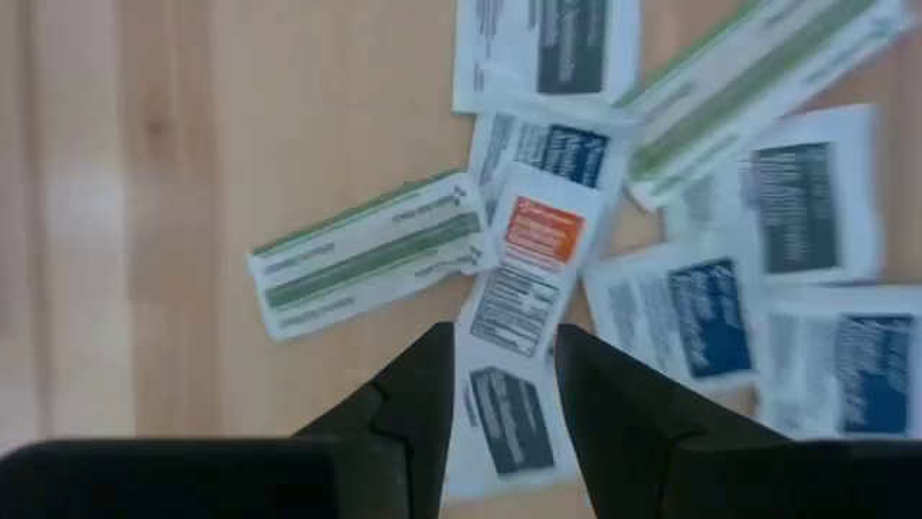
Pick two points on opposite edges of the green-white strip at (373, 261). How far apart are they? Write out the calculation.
Physical size ~ 7.9 cm
Opposite edges: (268, 303), (479, 221)
Apparent size = sqrt((479 - 268)**2 + (303 - 221)**2) = 226 px
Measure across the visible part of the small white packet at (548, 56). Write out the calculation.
Physical size ~ 5.5 cm
Opposite edges: (455, 56), (638, 56)
Apparent size = 638 - 455 = 183 px
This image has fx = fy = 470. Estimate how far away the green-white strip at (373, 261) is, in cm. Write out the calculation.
Distance from the camera = focal length * physical size / apparent size = 470 * 7.9 / 226 = 16.4 cm
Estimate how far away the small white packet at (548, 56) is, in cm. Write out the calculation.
Distance from the camera = focal length * physical size / apparent size = 470 * 5.5 / 183 = 14.1 cm
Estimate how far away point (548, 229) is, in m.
0.146
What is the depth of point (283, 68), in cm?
15.9
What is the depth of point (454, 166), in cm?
15.0
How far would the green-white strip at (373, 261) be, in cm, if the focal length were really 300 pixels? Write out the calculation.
Distance from the camera = focal length * physical size / apparent size = 300 * 7.9 / 226 = 10.5 cm
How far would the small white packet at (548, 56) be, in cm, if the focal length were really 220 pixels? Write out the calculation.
Distance from the camera = focal length * physical size / apparent size = 220 * 5.5 / 183 = 6.6 cm
